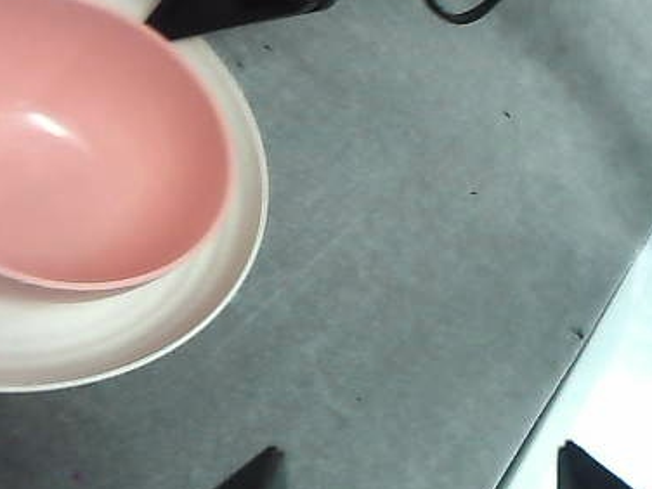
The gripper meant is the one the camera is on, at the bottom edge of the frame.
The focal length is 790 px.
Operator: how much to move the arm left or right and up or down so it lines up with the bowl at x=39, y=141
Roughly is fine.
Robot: 7 in to the left, then 0 in up.
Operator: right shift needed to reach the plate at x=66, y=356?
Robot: No.
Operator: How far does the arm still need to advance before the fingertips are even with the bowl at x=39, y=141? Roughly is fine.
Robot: 9 in.
